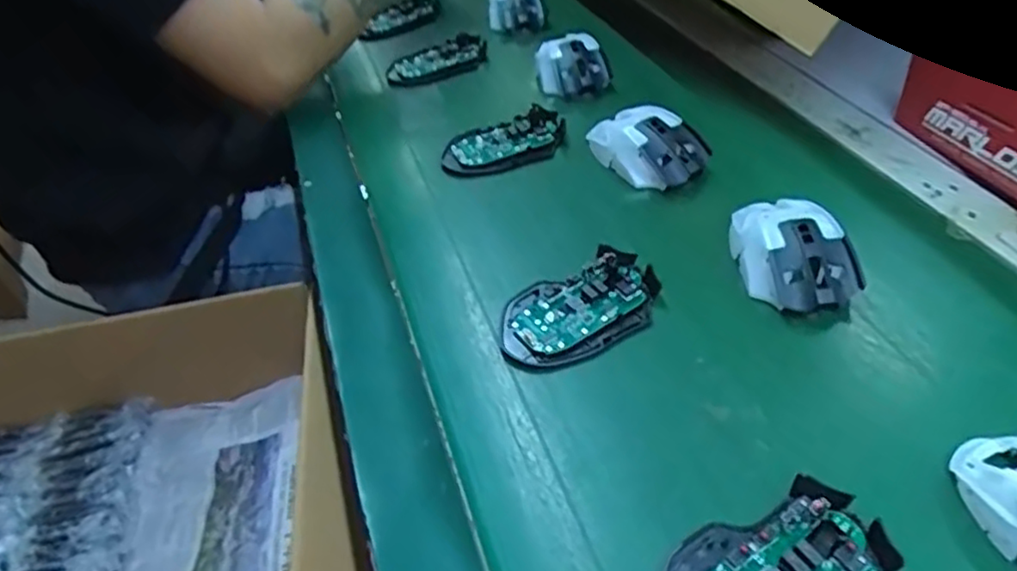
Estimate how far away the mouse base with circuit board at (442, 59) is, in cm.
74.2
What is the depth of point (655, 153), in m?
0.561
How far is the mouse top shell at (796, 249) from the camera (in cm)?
46.9
